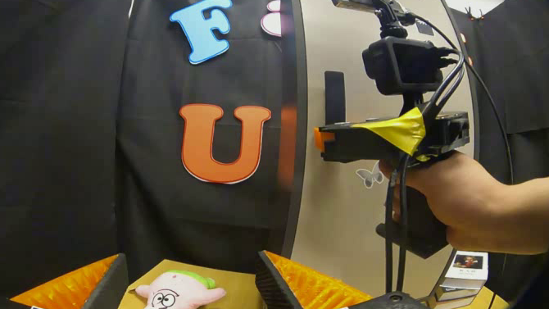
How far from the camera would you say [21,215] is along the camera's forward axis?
47.7cm

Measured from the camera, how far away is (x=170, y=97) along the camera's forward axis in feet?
2.915

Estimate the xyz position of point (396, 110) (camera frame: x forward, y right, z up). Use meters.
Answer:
(0.421, 0.219, 0.081)

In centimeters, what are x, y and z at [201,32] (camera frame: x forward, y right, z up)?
(92.2, -26.5, 56.2)

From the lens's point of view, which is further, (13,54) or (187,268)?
(187,268)

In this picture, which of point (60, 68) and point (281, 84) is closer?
point (60, 68)

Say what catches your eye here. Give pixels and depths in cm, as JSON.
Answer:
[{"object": "door", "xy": [357, 214], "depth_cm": 41.2}, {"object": "handle", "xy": [334, 97], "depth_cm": 40.3}, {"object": "pink plush toy", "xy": [174, 294], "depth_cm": 49.9}]

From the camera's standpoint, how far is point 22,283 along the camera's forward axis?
17.28 inches

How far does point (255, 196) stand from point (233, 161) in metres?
0.151

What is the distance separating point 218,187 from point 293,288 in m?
0.778

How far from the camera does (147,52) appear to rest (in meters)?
0.881

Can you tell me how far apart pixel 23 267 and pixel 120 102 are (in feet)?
2.580

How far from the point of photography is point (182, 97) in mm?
894

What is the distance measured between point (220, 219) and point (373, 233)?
582 mm

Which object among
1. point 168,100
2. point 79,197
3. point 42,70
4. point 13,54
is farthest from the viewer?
point 168,100

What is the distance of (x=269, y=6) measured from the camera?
0.949m

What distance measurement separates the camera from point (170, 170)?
866 millimetres

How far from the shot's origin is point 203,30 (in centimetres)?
92.3
